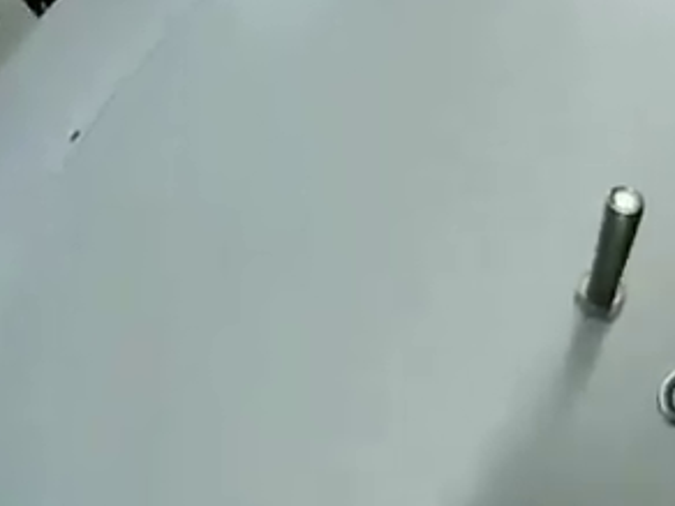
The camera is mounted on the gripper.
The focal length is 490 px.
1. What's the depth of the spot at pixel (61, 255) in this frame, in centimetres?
It's 28.4cm away.
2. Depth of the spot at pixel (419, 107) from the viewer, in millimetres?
The camera is 219mm from the spot at pixel (419, 107).
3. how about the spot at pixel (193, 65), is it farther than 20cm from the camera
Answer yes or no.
yes
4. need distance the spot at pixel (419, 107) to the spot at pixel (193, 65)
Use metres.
Just about 0.185m.
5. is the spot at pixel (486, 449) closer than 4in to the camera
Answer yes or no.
no
